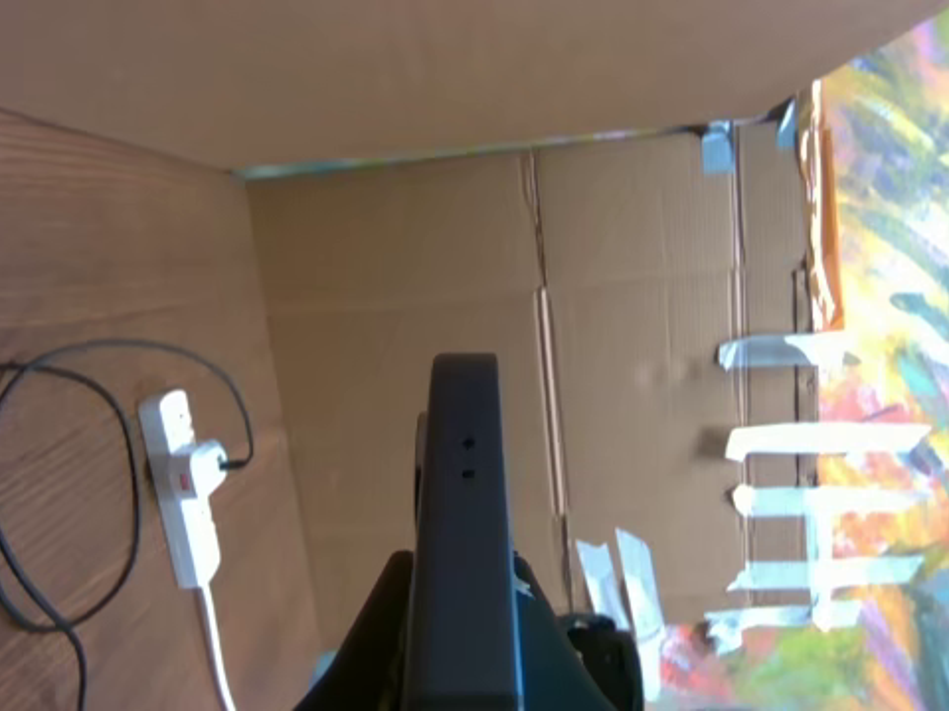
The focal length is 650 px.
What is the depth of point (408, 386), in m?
1.031
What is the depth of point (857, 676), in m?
1.106
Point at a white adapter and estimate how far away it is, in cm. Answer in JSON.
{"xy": [186, 461], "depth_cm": 63.2}
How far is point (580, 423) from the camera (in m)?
1.033
